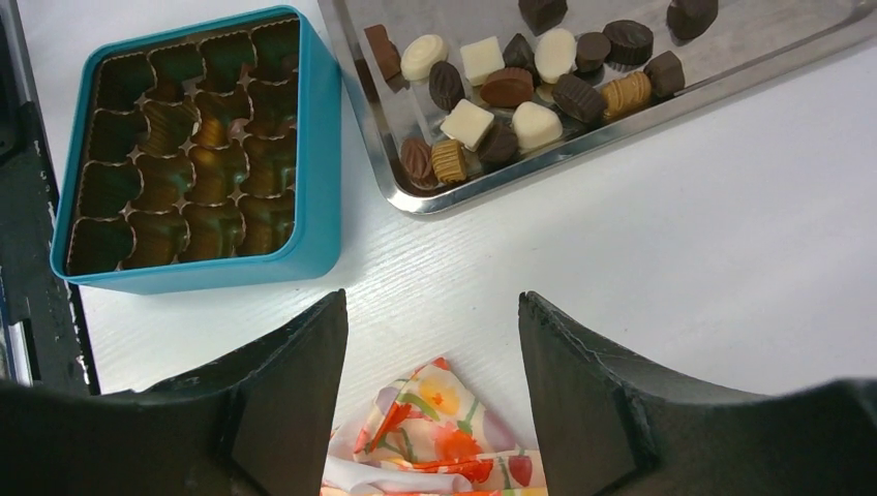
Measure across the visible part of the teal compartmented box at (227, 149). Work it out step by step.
Actual span ≈ 19.5 cm
Opposite edges: (70, 149), (339, 149)
Span in pixels = 339 − 70 = 269 px
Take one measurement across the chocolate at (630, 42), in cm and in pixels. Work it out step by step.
Actual span ≈ 2.7 cm
Opposite edges: (610, 42), (653, 42)
Span in pixels = 653 − 610 = 43 px
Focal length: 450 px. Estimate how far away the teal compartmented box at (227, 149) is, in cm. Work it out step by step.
Depth = focal length × actual span ÷ span in pixels = 450 × 19.5 ÷ 269 = 32.6 cm
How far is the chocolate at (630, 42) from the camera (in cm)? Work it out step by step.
Depth = focal length × actual span ÷ span in pixels = 450 × 2.7 ÷ 43 = 28.3 cm
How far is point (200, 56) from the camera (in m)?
0.332
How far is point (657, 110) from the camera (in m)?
0.285
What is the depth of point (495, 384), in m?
0.275
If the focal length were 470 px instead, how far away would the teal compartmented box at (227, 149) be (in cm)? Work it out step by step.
Depth = focal length × actual span ÷ span in pixels = 470 × 19.5 ÷ 269 = 34.1 cm
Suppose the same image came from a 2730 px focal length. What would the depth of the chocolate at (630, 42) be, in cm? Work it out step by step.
Depth = focal length × actual span ÷ span in pixels = 2730 × 2.7 ÷ 43 = 171.4 cm
